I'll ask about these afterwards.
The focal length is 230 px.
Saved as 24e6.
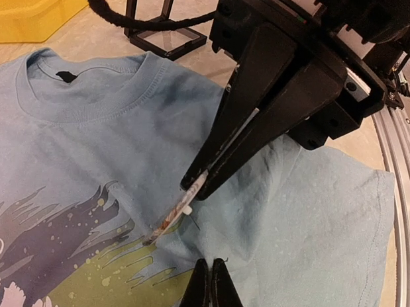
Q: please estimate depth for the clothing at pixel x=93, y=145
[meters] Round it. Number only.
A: 0.17
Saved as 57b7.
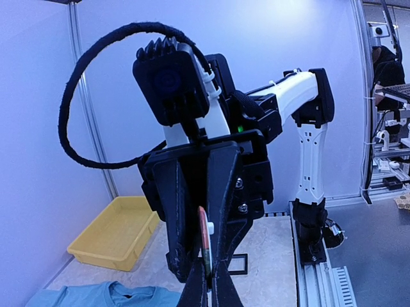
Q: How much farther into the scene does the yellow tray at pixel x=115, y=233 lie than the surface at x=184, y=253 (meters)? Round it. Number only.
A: 0.66
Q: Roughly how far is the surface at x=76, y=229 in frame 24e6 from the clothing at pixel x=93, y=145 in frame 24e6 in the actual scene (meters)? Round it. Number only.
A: 0.07
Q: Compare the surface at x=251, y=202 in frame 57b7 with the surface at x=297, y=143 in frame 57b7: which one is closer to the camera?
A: surface at x=251, y=202 in frame 57b7
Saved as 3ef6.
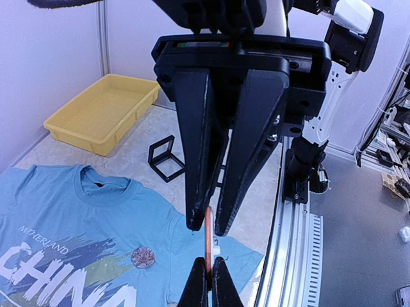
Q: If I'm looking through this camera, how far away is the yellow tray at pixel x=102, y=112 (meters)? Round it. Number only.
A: 0.71
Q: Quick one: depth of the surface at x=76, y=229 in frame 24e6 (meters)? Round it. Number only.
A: 0.14
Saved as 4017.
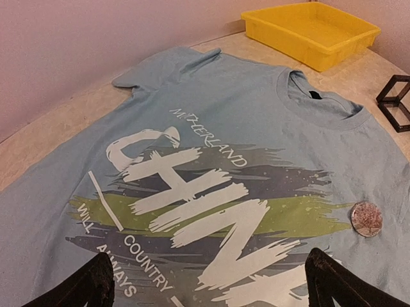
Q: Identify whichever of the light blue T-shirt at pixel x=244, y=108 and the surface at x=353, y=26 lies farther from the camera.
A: surface at x=353, y=26
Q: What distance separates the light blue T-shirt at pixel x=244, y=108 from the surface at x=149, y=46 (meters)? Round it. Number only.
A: 0.28
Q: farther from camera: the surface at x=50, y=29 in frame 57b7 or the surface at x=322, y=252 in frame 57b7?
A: surface at x=50, y=29 in frame 57b7
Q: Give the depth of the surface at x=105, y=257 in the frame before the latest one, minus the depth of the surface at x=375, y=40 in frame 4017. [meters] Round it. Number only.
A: -0.13
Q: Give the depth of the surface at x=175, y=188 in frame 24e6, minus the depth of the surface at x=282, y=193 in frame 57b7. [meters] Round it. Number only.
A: -0.63
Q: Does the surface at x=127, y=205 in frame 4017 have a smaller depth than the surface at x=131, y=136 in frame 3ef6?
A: Yes.
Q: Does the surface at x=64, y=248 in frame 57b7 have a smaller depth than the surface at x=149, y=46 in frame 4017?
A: No.
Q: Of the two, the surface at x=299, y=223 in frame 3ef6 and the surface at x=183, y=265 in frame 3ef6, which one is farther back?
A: surface at x=299, y=223 in frame 3ef6
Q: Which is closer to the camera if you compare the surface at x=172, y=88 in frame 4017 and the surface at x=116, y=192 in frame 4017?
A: surface at x=116, y=192 in frame 4017
